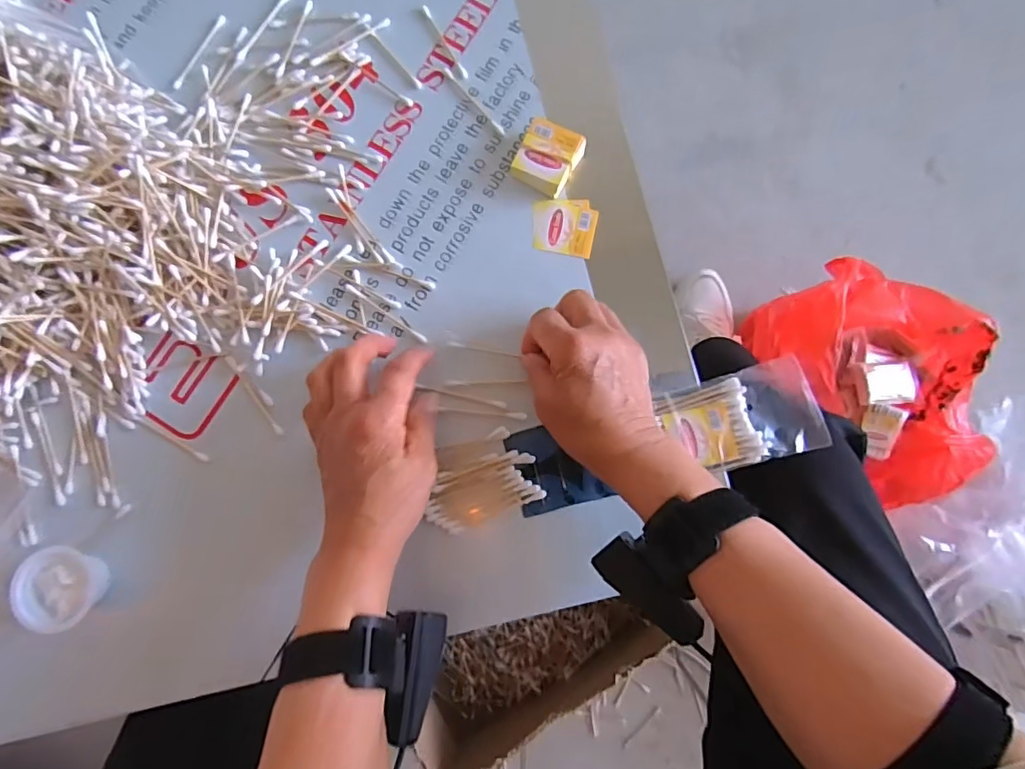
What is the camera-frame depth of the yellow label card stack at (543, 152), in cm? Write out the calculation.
Edge pixels: (563, 126), (532, 187)
True span across the line of sight ≈ 5.2 cm
Apparent span = √((563 − 532)² + (187 − 126)²) = 68 px
Focal length ≈ 550 px
Depth = focal length × true span ÷ apparent span = 550 × 5.2 ÷ 68 = 42.1 cm
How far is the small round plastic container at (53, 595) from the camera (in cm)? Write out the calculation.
Edge pixels: (9, 584), (110, 584)
True span across the line of sight ≈ 6.9 cm
Apparent span = 110 − 9 = 101 px
Depth = focal length × true span ÷ apparent span = 550 × 6.9 ÷ 101 = 37.6 cm
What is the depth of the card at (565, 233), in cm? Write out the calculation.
Edge pixels: (532, 229), (596, 229)
True span across the line of sight ≈ 4.9 cm
Apparent span = 596 − 532 = 64 px
Depth = focal length × true span ÷ apparent span = 550 × 4.9 ÷ 64 = 42.1 cm
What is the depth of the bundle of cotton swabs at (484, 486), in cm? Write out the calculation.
Edge pixels: (429, 496), (534, 461)
True span across the line of sight ≈ 7.7 cm
Apparent span = √((534 − 429)² + (496 − 461)²) = 111 px
Depth = focal length × true span ÷ apparent span = 550 × 7.7 ÷ 111 = 38.2 cm
